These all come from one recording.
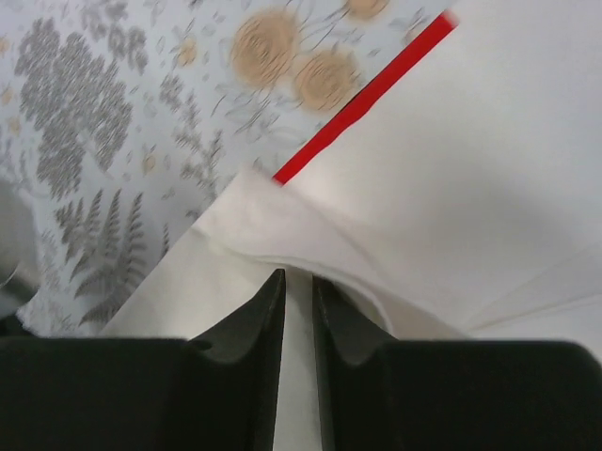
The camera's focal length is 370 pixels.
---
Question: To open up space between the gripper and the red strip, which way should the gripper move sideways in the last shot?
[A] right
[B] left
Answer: [B] left

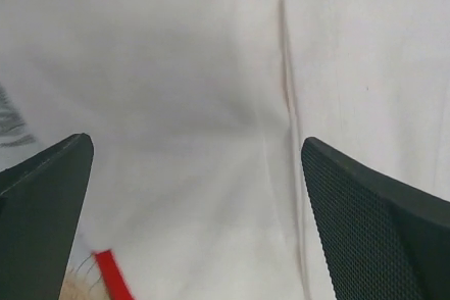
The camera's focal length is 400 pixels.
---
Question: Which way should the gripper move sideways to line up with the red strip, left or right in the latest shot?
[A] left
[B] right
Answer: [A] left

